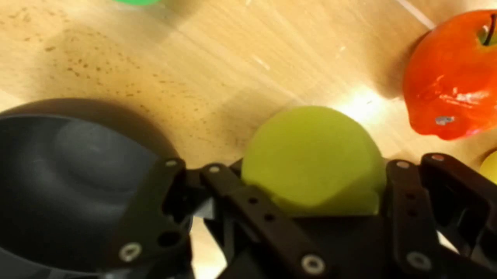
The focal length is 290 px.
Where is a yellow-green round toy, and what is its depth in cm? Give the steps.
Location: (312, 155)
Edge pixels: (242, 161), (384, 161)
Size in the image = 384 - 242 = 142 px
True size ≈ 5.7 cm
Distance from the camera = focal length × true size / size in the image = 290 × 5.7 / 142 = 11.6 cm
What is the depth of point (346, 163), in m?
0.110
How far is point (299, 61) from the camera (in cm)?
21.8
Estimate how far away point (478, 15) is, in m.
0.172
